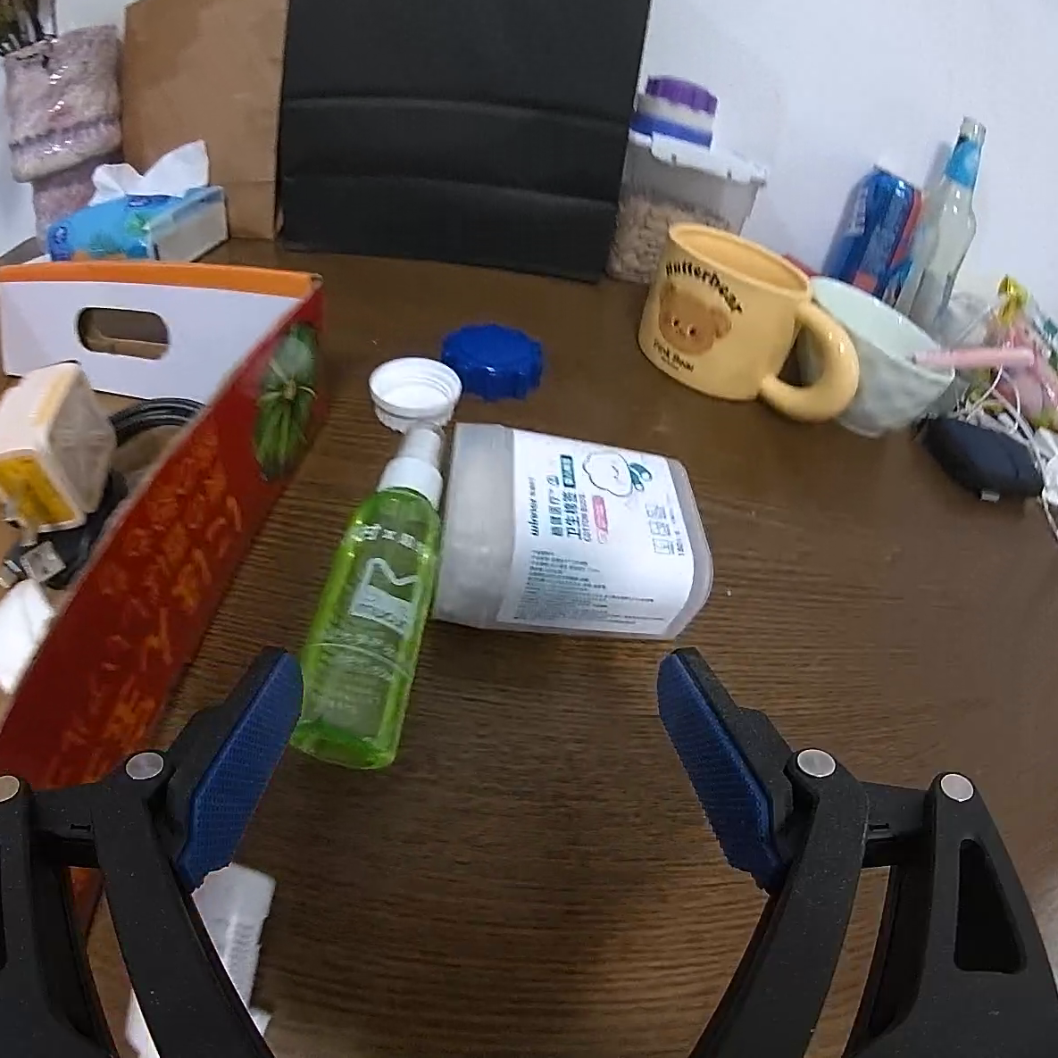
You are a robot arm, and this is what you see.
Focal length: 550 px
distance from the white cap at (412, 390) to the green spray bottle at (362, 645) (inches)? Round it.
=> 5
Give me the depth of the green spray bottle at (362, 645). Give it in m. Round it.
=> 0.13
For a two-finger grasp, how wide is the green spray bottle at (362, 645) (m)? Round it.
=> 0.03
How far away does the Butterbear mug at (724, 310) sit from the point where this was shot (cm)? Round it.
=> 26
